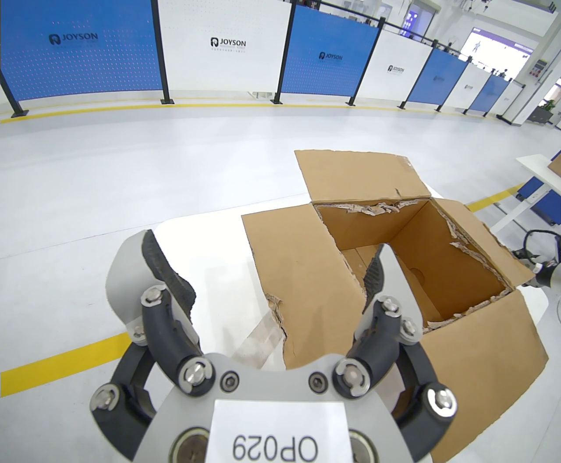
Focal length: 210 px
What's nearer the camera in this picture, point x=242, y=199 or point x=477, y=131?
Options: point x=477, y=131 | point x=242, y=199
point x=242, y=199

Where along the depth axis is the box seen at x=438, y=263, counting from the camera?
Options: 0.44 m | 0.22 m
0.44 m

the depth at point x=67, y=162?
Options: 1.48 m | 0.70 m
1.48 m

